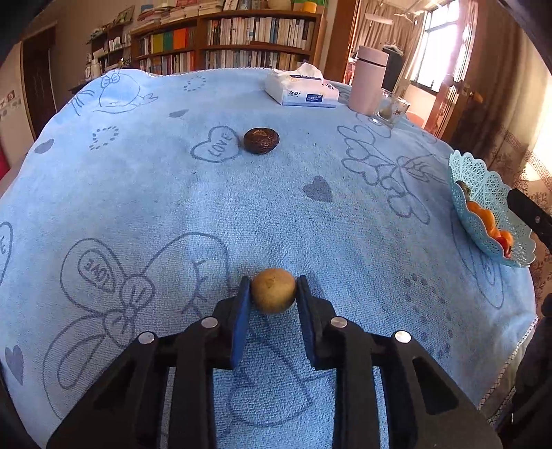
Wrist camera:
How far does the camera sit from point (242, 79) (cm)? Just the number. 38.7
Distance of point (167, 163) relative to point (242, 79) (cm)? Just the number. 32.8
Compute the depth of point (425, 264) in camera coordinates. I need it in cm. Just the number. 15.8
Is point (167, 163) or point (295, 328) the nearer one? point (295, 328)
